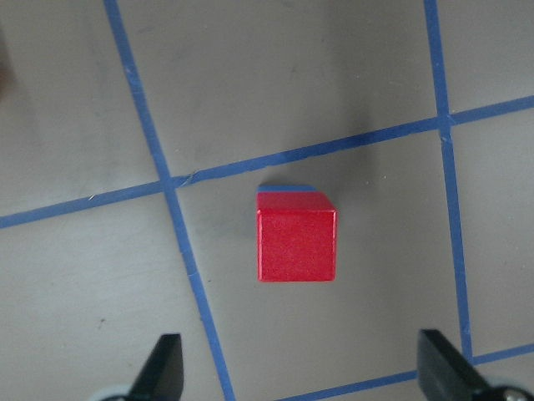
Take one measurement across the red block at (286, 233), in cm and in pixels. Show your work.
Physical size ≈ 4.9 cm
Edge pixels: (257, 233), (335, 233)
Size in the image = 335 - 257 = 78 px
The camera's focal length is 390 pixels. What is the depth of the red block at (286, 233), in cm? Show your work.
Distance from the camera = focal length · physical size / size in the image = 390 · 4.9 / 78 = 24.5 cm
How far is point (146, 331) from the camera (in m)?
0.36
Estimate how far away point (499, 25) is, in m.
0.31
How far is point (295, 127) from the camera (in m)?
0.32
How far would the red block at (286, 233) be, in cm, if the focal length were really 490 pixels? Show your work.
Distance from the camera = focal length · physical size / size in the image = 490 · 4.9 / 78 = 30.8 cm
